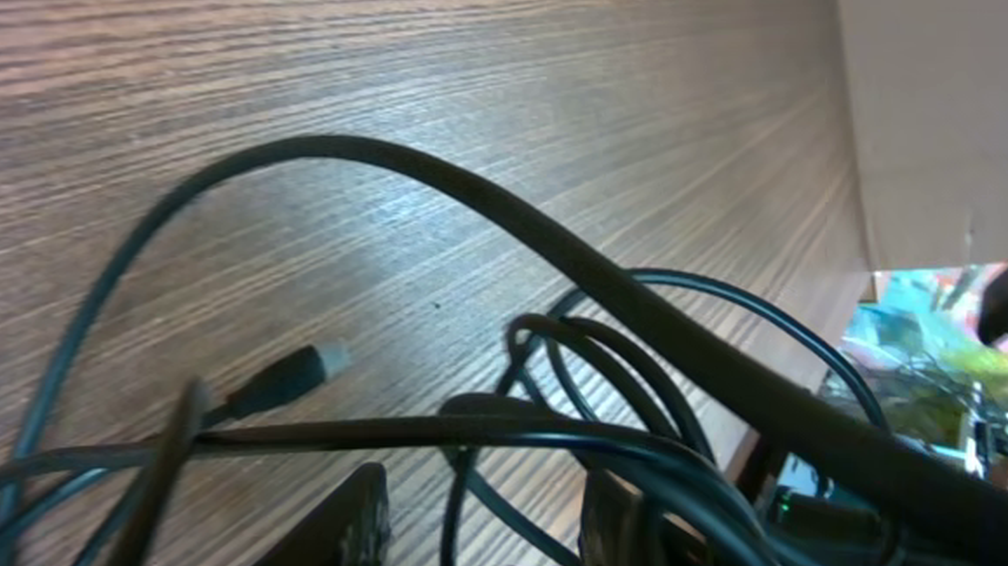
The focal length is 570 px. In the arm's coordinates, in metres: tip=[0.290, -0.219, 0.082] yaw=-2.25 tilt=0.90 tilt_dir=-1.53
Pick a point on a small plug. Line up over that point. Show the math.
Small plug: at (291, 384)
Spot straight below the gripper: (256, 425)
Error right in the image: about 0.010 m
Error up in the image: about 0.012 m
Image right, in the arm's axes = (cos(yaw), sin(yaw)) = (cos(-2.25), sin(-2.25)) = (-0.628, -0.778)
Image up, in the arm's axes = (-sin(yaw), cos(yaw)) = (0.778, -0.628)
Move = error right * image right + error up * image up = 0.010 * (-0.628, -0.778) + 0.012 * (0.778, -0.628) = (0.003, -0.015) m
Goal = tip + move = (0.290, -0.219) + (0.003, -0.015) = (0.293, -0.234) m
Length of the move = sqrt(0.003^2 + (-0.015)^2) = 0.015 m
Lined up already (within 0.02 m)? 0.015 < 0.02, so yes
